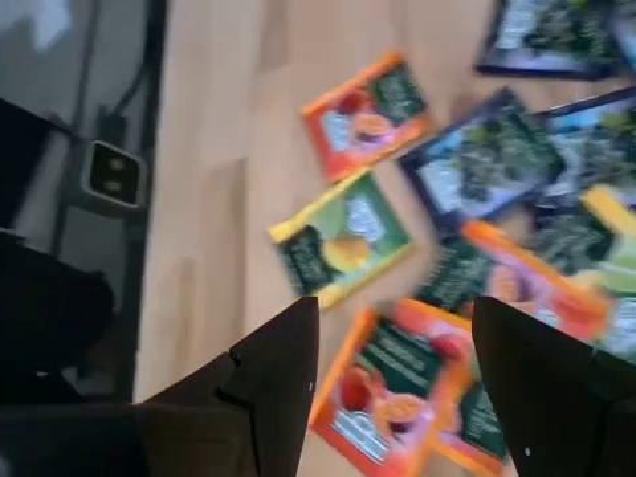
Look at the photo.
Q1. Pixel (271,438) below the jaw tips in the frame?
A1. yes

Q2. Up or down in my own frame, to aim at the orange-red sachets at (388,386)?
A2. down

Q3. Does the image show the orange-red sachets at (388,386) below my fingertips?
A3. yes

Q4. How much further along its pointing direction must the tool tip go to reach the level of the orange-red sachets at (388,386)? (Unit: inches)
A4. 3.2

